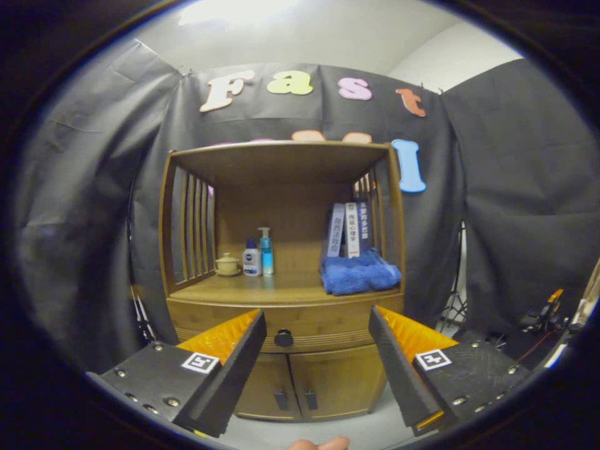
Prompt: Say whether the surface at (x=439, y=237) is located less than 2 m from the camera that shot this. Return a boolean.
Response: true

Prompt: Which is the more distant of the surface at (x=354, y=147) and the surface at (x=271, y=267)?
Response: the surface at (x=271, y=267)

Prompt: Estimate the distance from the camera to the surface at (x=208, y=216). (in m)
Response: about 0.731 m

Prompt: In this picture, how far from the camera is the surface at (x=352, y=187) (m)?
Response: about 0.776 m

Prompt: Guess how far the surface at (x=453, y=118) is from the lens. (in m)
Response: about 0.897 m

